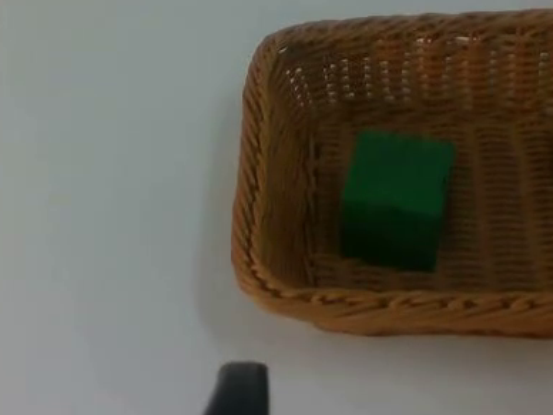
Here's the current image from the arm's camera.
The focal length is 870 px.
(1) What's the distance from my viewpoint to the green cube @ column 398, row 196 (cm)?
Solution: About 42.3 cm
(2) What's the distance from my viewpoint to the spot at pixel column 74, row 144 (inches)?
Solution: About 21.3 in
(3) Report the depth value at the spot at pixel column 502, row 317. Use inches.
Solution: About 15.1 in
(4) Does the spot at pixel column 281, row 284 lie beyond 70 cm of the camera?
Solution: No
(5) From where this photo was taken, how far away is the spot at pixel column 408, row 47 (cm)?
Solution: About 49.8 cm
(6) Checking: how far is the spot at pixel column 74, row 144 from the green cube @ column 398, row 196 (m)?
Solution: About 0.222 m
